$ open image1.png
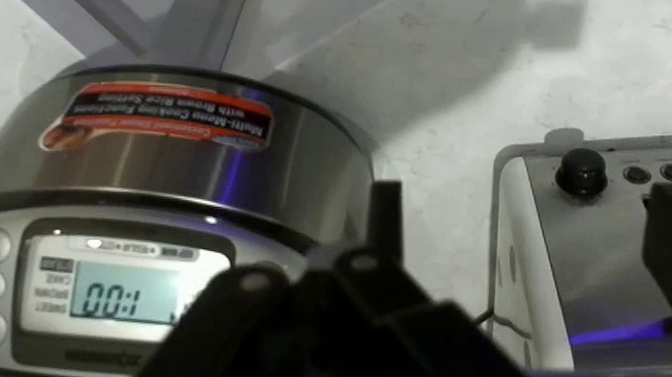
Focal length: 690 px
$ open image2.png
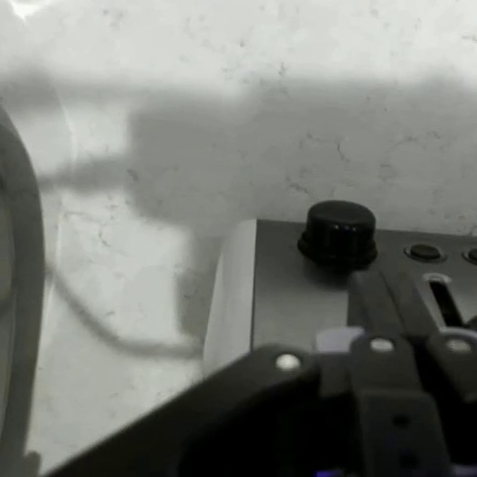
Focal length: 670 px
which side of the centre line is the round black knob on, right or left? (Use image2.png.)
right

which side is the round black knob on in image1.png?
right

